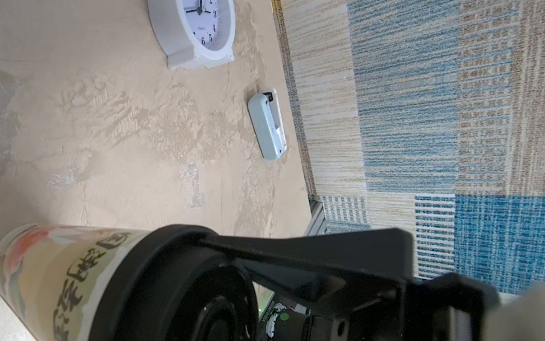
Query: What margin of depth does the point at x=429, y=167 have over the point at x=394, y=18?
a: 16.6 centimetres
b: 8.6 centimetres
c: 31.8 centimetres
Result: b
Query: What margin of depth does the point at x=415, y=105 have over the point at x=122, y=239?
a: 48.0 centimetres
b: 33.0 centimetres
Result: a
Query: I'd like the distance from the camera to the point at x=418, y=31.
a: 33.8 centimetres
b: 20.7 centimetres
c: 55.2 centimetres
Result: c
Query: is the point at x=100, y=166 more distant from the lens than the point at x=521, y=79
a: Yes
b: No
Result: b
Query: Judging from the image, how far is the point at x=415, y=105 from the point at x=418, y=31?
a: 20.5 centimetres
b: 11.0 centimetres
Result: b
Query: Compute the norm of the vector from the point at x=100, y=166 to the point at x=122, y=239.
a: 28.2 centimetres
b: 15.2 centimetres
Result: b
